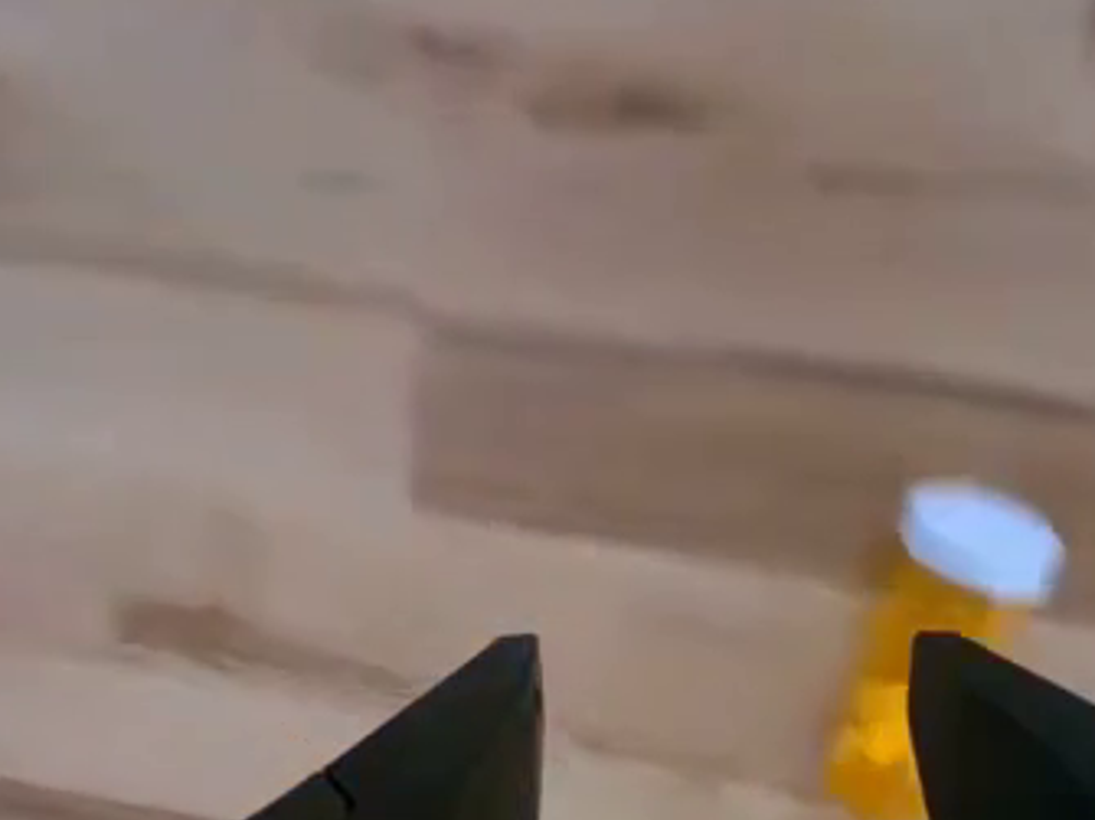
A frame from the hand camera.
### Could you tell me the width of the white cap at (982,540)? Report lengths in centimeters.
Around 2.9 centimeters.

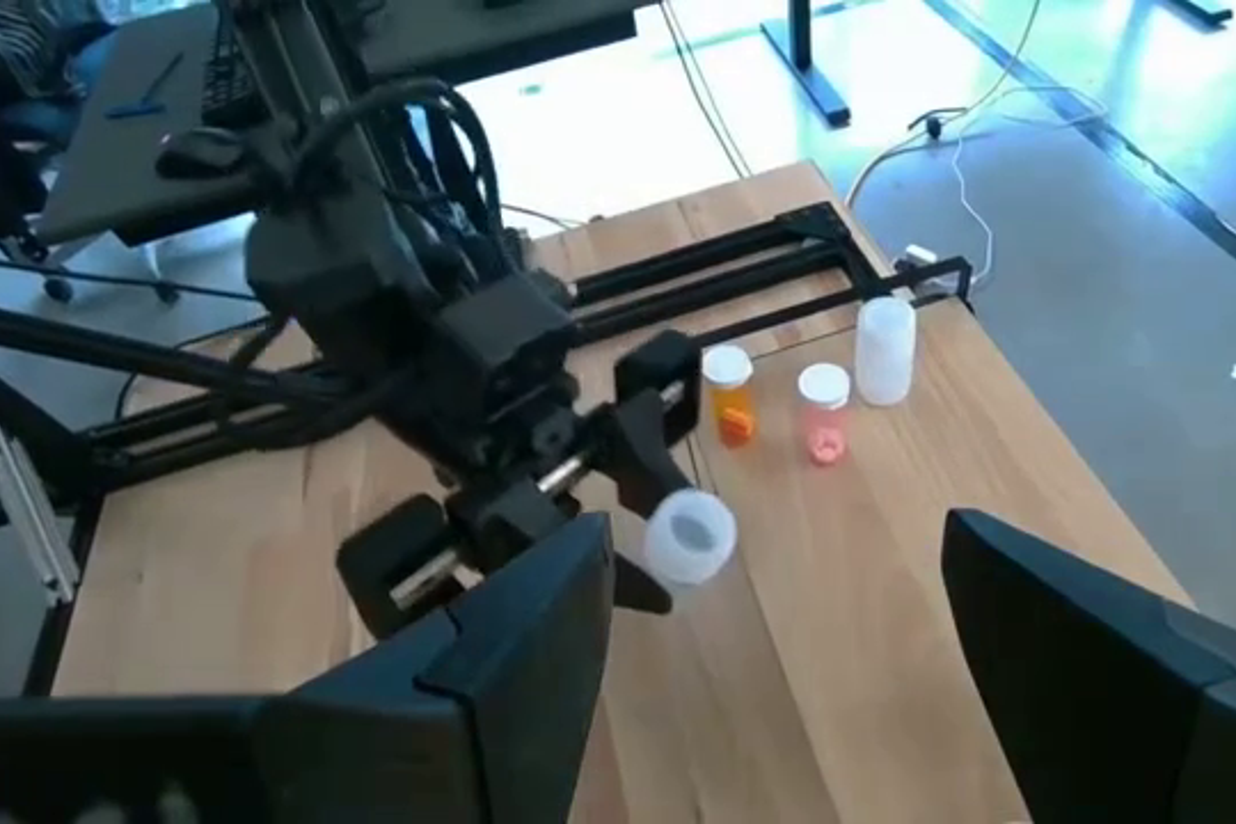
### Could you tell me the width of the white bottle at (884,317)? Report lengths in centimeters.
Around 3.2 centimeters.

